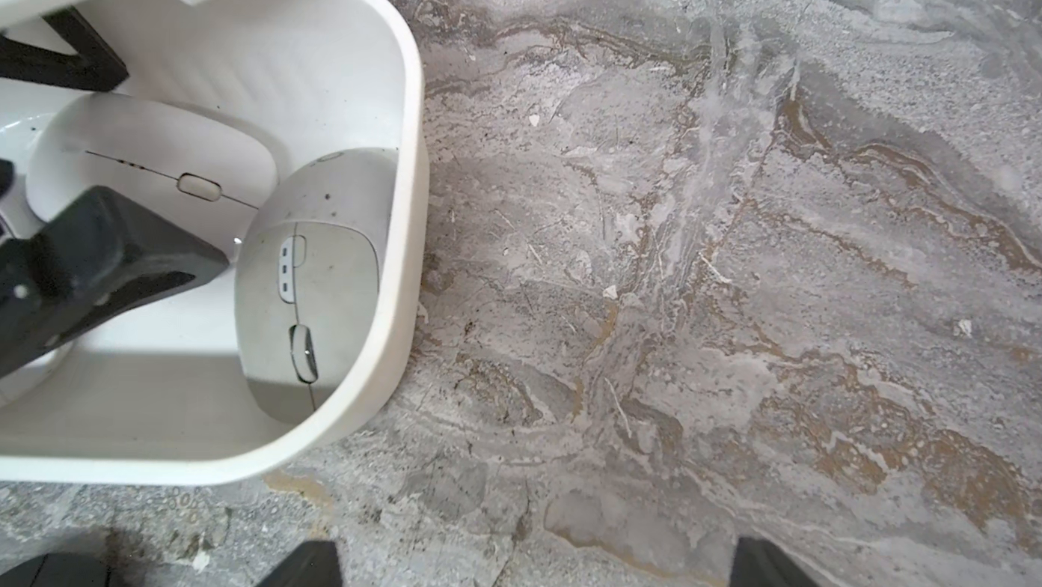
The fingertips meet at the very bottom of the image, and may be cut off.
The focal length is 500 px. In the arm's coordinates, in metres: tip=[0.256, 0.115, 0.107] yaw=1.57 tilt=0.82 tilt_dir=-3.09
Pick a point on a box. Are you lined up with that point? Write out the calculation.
Box: pixel (410, 189)
Going straight down, the gripper lands at: (556, 524)
Error right in the image: about -0.044 m
Error up in the image: about 0.094 m
Image right, in the arm's axes = (cos(yaw), sin(yaw)) = (cos(1.57), sin(1.57)) = (0.001, 1.000)
Image up, in the arm's axes = (-sin(yaw), cos(yaw)) = (-1.000, 0.001)
Move = error right * image right + error up * image up = -0.044 * (0.001, 1.000) + 0.094 * (-1.000, 0.001) = (-0.094, -0.044) m
Goal = tip + move = (0.256, 0.115) + (-0.094, -0.044) = (0.162, 0.071) m
Distance to move = sqrt((-0.094)^2 + (-0.044)^2) = 0.104 m
Lined up (within 0.02 m)? 0.104 >= 0.02, so no
